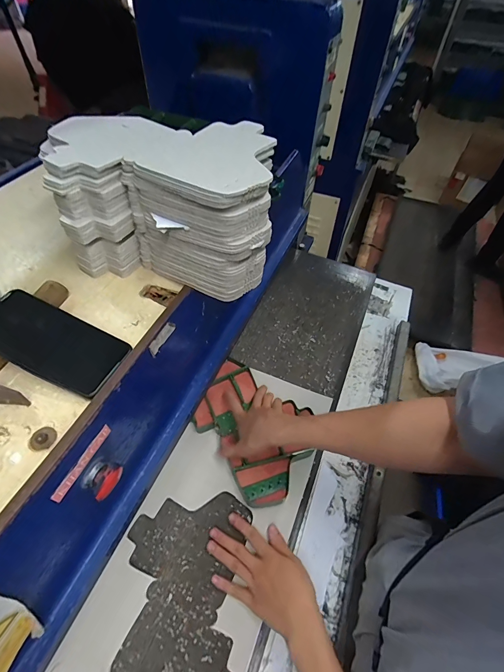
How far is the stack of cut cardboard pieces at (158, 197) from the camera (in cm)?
44.2
